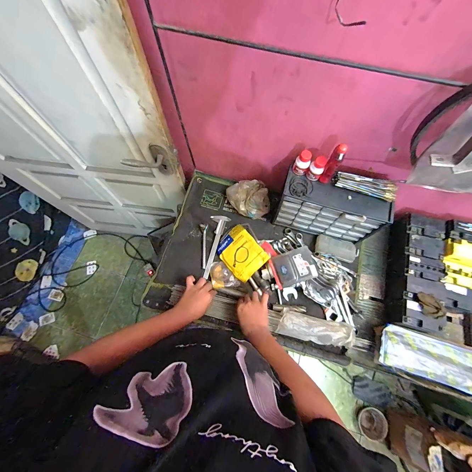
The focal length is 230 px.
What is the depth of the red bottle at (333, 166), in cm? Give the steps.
Edge pixels: (344, 143), (322, 183)
Physical span parallel to the image plane ~ 11.6 cm
Apparent span = sqrt((344 - 322)**2 + (183 - 143)**2) = 46 px
Depth = focal length * physical span / apparent span = 230 * 11.6 / 46 = 58.0 cm
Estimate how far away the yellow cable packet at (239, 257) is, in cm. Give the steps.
Edge pixels: (225, 235), (256, 271)
Physical span parallel to the image plane ~ 15.9 cm
Apparent span = sqrt((256 - 225)**2 + (271 - 235)**2) = 48 px
Depth = focal length * physical span / apparent span = 230 * 15.9 / 48 = 76.2 cm
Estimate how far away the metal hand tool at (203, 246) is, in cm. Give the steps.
Edge pixels: (203, 224), (203, 269)
Physical span parallel to the image plane ~ 15.6 cm
Apparent span = 269 - 224 = 45 px
Depth = focal length * physical span / apparent span = 230 * 15.6 / 45 = 79.7 cm
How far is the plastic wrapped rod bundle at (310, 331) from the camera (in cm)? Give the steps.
Edge pixels: (278, 321), (355, 339)
Physical span parallel to the image plane ~ 23.3 cm
Apparent span = sqrt((355 - 278)**2 + (339 - 321)**2) = 79 px
Depth = focal length * physical span / apparent span = 230 * 23.3 / 79 = 67.8 cm
